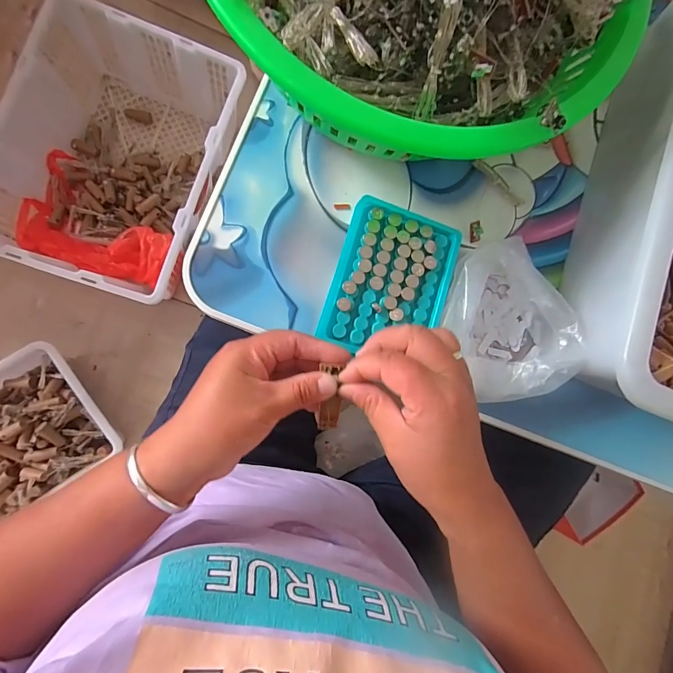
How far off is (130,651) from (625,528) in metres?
1.197

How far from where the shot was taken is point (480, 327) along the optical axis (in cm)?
35.9

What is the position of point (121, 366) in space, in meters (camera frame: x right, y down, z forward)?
(-0.446, 0.062, 0.798)

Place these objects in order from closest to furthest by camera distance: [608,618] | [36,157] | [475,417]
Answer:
[475,417] < [36,157] < [608,618]

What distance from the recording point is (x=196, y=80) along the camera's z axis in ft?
2.459

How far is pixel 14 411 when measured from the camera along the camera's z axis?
68.1cm

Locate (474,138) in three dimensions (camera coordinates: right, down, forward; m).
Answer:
(0.094, -0.135, 0.263)

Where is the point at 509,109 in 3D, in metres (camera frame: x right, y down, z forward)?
(0.130, -0.170, 0.289)

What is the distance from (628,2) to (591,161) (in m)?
0.142

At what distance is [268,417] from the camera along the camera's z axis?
0.253m

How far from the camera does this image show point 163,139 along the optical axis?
0.820 m

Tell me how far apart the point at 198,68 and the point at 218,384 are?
734 mm

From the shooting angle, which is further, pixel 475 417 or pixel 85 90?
pixel 85 90

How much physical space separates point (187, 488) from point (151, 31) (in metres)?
0.787

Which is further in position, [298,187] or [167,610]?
[298,187]

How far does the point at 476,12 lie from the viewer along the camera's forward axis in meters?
0.214

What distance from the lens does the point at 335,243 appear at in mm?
335

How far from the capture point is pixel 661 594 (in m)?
0.954

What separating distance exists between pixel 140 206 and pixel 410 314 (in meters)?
0.677

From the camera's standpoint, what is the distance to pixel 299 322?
0.332 metres

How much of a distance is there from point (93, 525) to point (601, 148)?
1.779 feet

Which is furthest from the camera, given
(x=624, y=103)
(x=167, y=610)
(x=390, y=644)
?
(x=624, y=103)

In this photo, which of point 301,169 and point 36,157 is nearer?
point 301,169
